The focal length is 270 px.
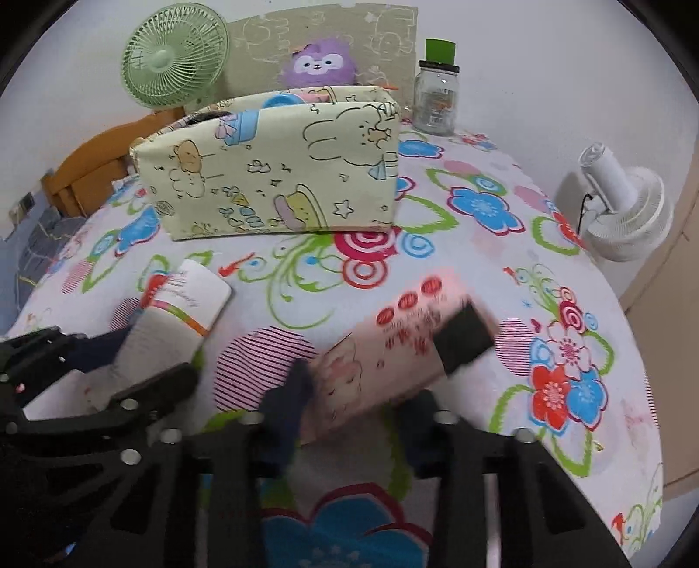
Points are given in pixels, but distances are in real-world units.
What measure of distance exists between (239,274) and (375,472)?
0.148 metres

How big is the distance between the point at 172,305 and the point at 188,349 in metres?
0.027

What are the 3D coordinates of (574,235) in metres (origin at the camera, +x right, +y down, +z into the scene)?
(0.250, -0.070, 0.211)

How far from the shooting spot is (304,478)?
0.096 m

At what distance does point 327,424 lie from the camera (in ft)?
0.324

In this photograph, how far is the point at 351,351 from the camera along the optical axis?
10.7 cm

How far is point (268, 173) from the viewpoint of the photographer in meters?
0.154

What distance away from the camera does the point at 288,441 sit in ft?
0.237

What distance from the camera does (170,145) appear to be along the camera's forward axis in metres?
0.129

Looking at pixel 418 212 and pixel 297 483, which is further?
pixel 418 212

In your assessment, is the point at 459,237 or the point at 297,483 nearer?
the point at 297,483

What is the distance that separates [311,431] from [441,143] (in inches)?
17.20

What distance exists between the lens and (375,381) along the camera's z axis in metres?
0.092

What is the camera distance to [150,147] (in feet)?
0.418

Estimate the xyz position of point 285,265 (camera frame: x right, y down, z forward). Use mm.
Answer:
(-43, -23, 180)

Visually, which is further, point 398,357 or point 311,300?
point 311,300

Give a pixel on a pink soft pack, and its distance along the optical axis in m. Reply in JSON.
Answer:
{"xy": [385, 344], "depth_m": 0.097}

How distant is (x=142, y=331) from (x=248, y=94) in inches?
24.19
